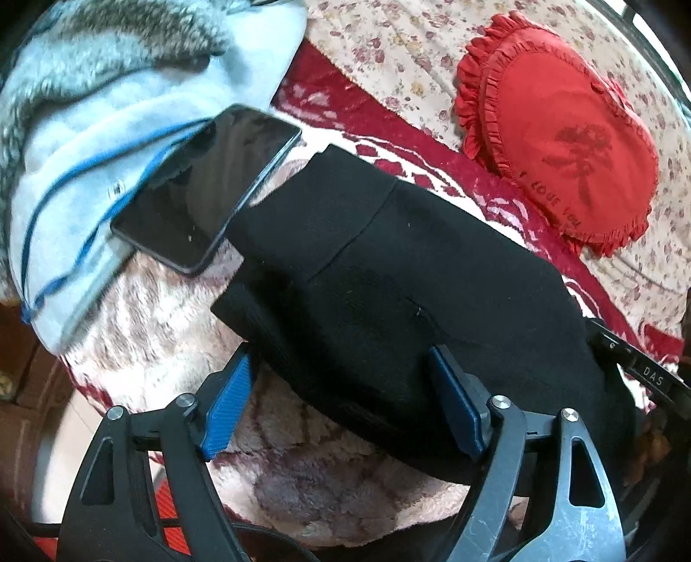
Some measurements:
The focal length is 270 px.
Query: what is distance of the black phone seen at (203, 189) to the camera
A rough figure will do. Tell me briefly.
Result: 15 cm, roughly.
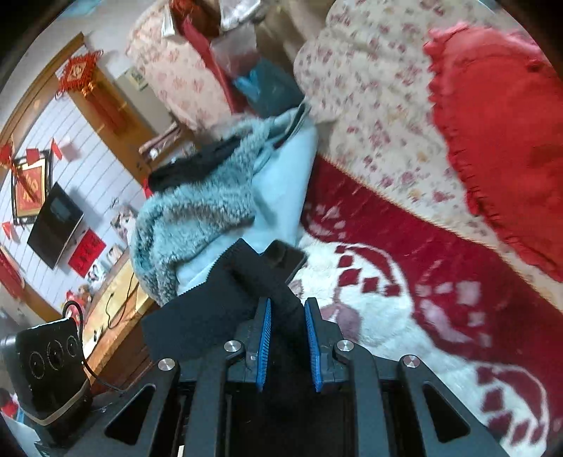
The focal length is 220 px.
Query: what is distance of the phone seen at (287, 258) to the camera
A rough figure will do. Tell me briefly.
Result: 34 cm, roughly.
